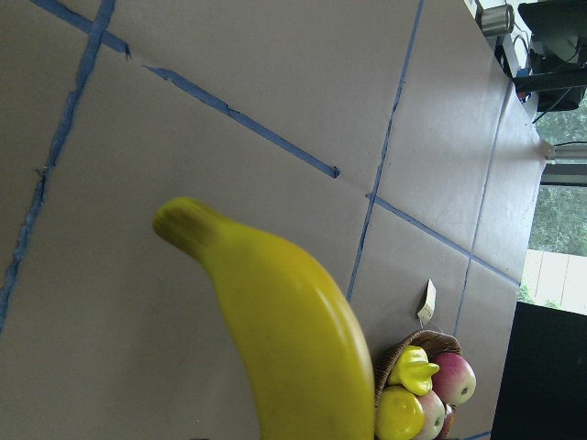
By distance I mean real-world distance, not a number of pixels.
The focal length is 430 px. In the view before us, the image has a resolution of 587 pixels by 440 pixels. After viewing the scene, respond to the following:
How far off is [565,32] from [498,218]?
16.90 inches

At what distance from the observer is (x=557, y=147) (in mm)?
1227

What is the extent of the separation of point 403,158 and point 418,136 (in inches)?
2.26

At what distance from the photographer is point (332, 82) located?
505mm

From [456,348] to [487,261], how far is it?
281mm

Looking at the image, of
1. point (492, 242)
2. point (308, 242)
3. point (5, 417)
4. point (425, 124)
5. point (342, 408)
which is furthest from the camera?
point (492, 242)

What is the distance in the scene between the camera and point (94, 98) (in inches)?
12.24

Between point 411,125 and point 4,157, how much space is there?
1.757 feet

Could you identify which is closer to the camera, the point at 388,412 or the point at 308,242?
the point at 308,242

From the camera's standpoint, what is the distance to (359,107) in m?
0.55

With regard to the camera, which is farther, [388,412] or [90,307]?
[388,412]

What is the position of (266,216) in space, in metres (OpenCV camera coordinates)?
(-0.029, -0.006, 0.449)

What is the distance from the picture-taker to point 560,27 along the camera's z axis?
0.91m

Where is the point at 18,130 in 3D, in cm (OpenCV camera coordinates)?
(-18.0, -6.0, 27.9)

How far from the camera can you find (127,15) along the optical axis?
32.2cm

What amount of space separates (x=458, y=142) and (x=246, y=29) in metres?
0.51

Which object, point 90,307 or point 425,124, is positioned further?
point 425,124

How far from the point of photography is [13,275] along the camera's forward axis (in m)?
0.28

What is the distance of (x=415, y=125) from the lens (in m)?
0.66

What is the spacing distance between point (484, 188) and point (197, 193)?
0.72 metres

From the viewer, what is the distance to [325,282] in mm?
168

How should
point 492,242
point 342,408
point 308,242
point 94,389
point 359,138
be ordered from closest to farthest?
point 342,408 → point 94,389 → point 308,242 → point 359,138 → point 492,242

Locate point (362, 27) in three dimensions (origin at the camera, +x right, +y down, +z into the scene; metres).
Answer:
(0.087, -0.246, 0.537)
